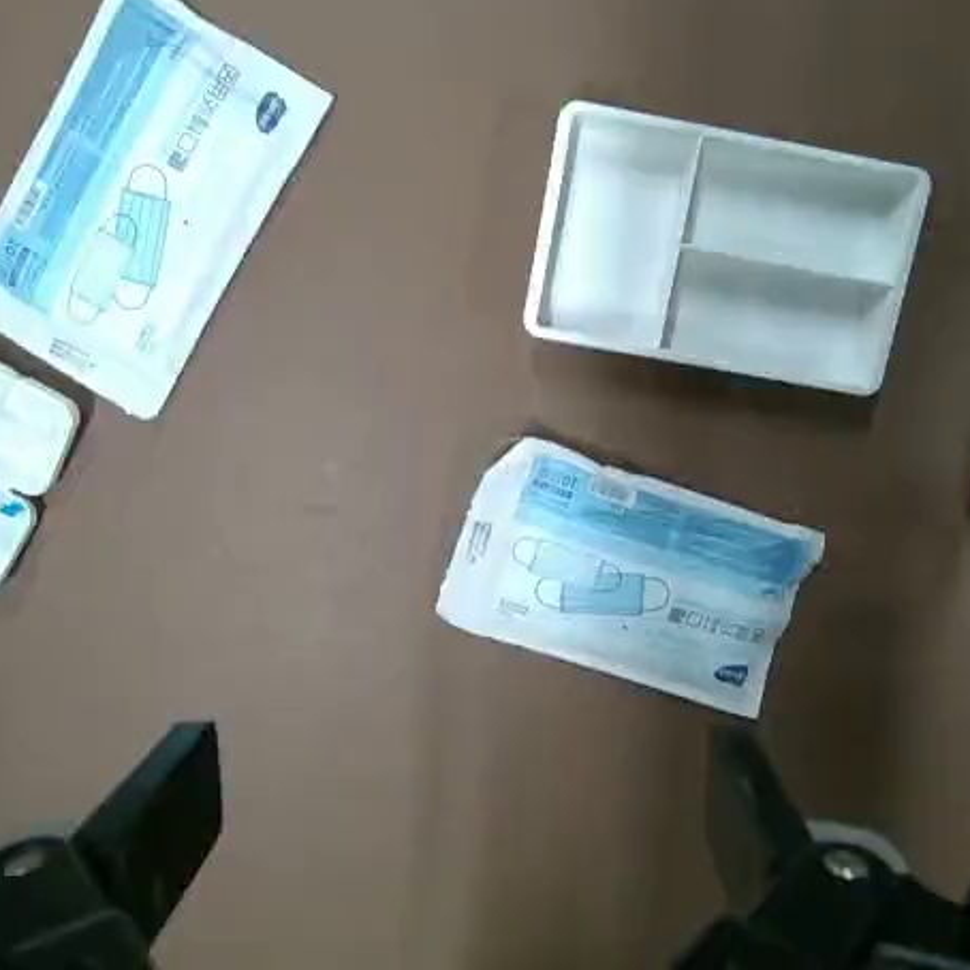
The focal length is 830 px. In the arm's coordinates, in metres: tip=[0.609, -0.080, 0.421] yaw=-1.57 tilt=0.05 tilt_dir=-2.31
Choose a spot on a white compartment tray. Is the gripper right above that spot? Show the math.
White compartment tray: pixel (695, 244)
Spot straight below the gripper: (489, 447)
Gap right in the picture ≈ 0.135 m
Gap up in the picture ≈ 0.133 m
Picture right, in the arm's axes = (cos(yaw), sin(yaw)) = (cos(-1.57), sin(-1.57)) = (0.001, -1.000)
Picture up, in the arm's axes = (-sin(yaw), cos(yaw)) = (1.000, 0.001)
Move = gap right × picture right + gap up × picture up = 0.135 × (0.001, -1.000) + 0.133 × (1.000, 0.001) = (0.133, -0.135) m
New position = tip + move = (0.609, -0.080) + (0.133, -0.135) = (0.742, -0.215) m
Distance to move = √(0.133² + (-0.135)²) = 0.190 m
Lined up (within 0.02 m)? 0.190 ≥ 0.02, so no
